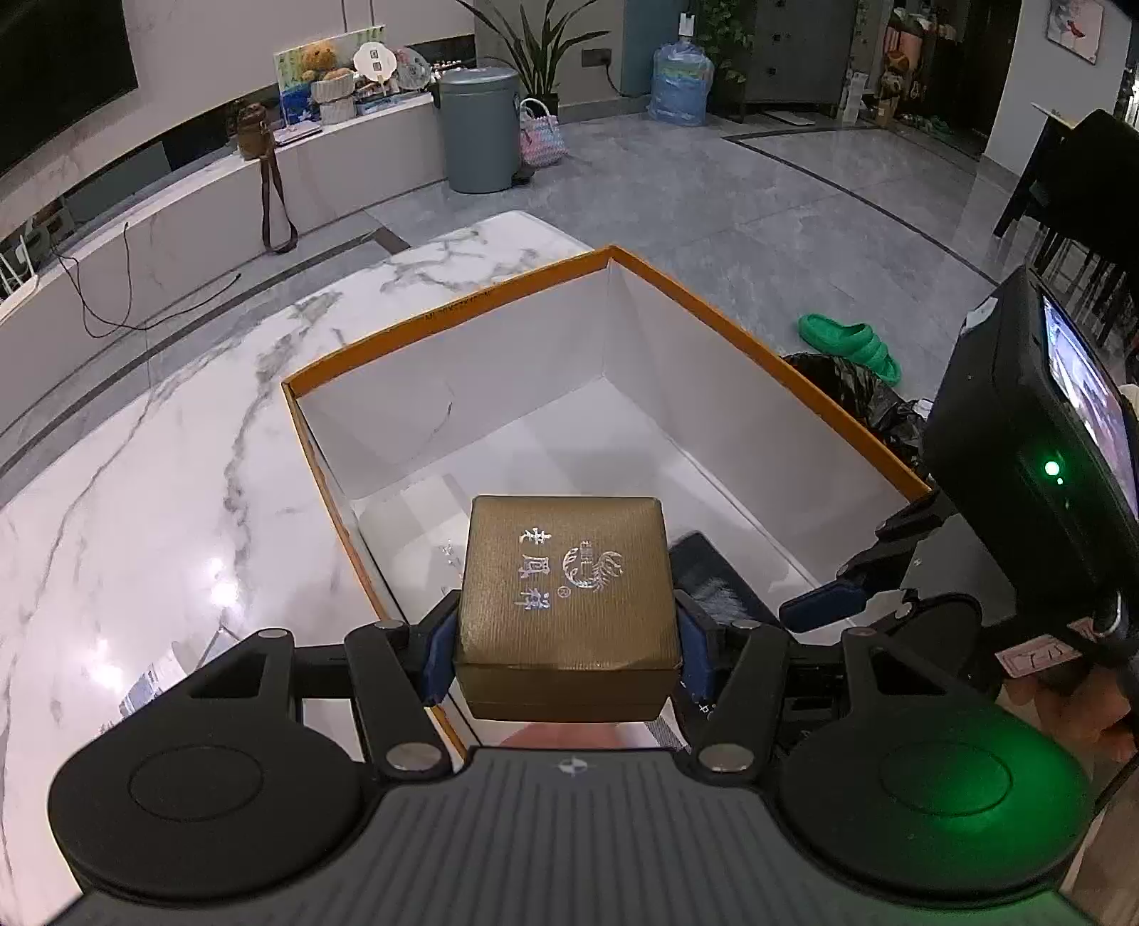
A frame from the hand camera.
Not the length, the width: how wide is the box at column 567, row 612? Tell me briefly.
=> The box at column 567, row 612: about 5.3 cm.
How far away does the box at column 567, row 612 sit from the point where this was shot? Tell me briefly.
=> I'd estimate 12.8 cm.
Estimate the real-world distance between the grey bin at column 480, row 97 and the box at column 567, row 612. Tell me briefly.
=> Around 163.6 cm.
